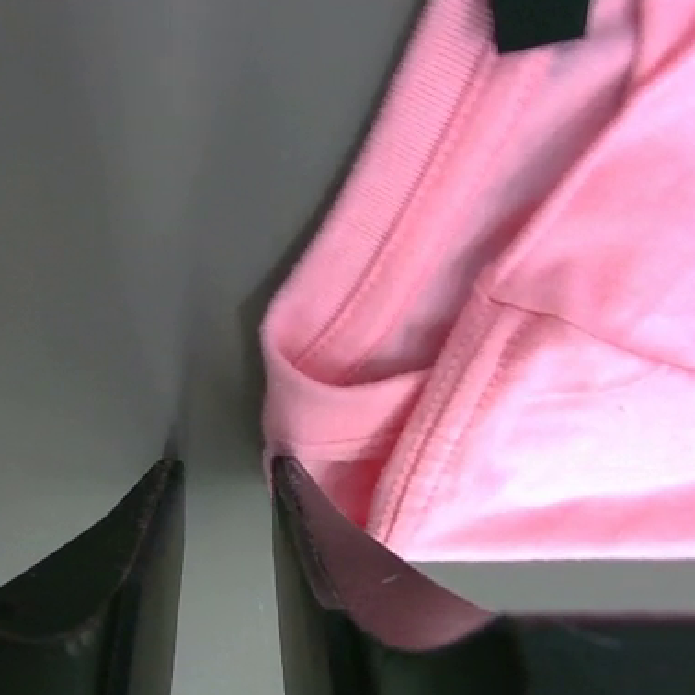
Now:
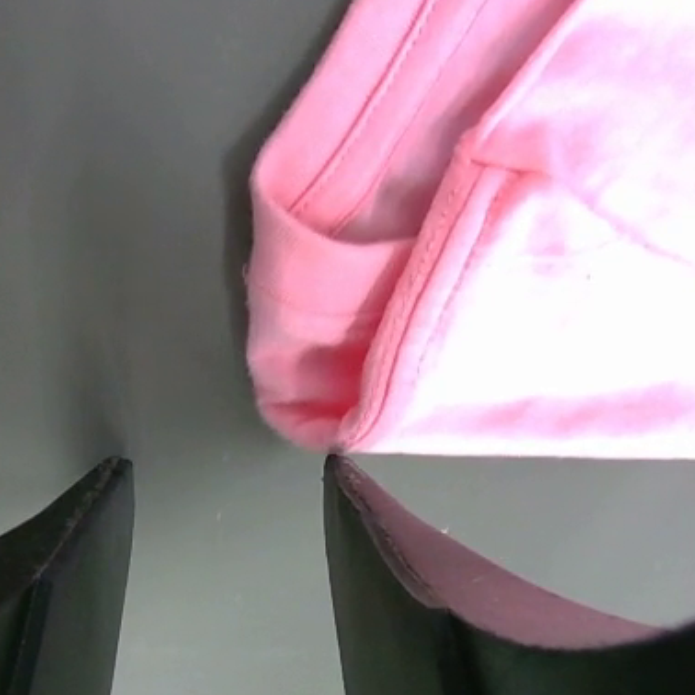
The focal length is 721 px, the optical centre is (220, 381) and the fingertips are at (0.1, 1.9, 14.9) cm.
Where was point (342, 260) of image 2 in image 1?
[353, 399]
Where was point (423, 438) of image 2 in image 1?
[442, 549]
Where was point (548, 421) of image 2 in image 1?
[589, 528]
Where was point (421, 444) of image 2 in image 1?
[440, 553]
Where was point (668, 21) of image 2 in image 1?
out of view
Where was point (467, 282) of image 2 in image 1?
[481, 420]
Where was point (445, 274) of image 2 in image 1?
[456, 414]
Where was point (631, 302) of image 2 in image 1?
[675, 424]
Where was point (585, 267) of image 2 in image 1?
[616, 400]
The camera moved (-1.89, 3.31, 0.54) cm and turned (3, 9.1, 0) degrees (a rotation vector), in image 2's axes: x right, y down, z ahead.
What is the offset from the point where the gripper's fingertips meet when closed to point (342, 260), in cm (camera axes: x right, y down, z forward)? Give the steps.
Same point in image 1: (353, 399)
Lens distortion: small
With the camera's turn undone = (353, 399) rotated by (-3, -9.1, 0) degrees = (237, 436)
Disparity in y = 436 - 260 = 176 px
Pixels from centre = 436 - 381 = 55 px
Depth = (focal length * move down - pixels from centre * move ahead) / disparity = (721 * 3.31 - 55 * 0.54) / 176 = (2386.51 - 29.7) / 176 = 2356.81 / 176 = 13.4 cm
Right of the camera = (x - centre x) * depth / focal length = (342 - 220) * 13.4 / 721 = 2.3 cm
Down from the camera = (y - centre y) * depth / focal length = (260 - 381) * 13.4 / 721 = -2.2 cm
From the fingertips = (right, down, depth) - fingertips = (2.3, -2.2, 13.4) - (0.1, 1.9, 14.9) = (2.2, -4.1, -1.5) cm
Between the fingers? no
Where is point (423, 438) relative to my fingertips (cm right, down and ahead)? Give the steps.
Same point in image 1: (442, 549)
Lens distortion: small
With the camera's turn undone = (442, 549) rotated by (-3, -9.1, 0) degrees = (324, 583)
Disparity in y = 583 - 438 = 145 px
Pixels from centre = 583 - 381 = 202 px
Depth = (focal length * move down - pixels from centre * move ahead) / disparity = (721 * 3.31 - 202 * 0.54) / 145 = (2386.51 - 109.08) / 145 = 2277.43 / 145 = 15.7 cm
Right of the camera = (x - centre x) * depth / focal length = (423 - 220) * 15.7 / 721 = 4.4 cm
Down from the camera = (y - centre y) * depth / focal length = (438 - 381) * 15.7 / 721 = 1.2 cm
From the fingertips = (right, down, depth) - fingertips = (4.4, 1.2, 15.7) - (0.1, 1.9, 14.9) = (4.3, -0.7, 0.8) cm
Between the fingers? maybe
